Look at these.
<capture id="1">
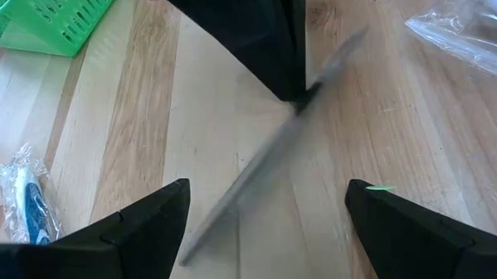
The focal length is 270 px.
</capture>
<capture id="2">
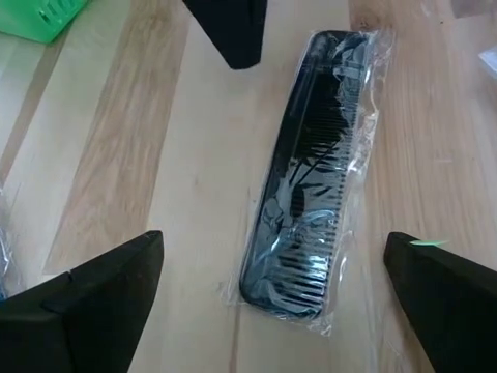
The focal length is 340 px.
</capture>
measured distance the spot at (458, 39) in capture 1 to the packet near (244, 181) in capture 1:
119 millimeters.
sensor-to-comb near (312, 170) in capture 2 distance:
132 millimeters.
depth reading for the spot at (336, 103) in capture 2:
143 millimeters.
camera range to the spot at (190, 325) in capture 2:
117 millimeters.
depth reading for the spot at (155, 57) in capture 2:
188 millimeters.
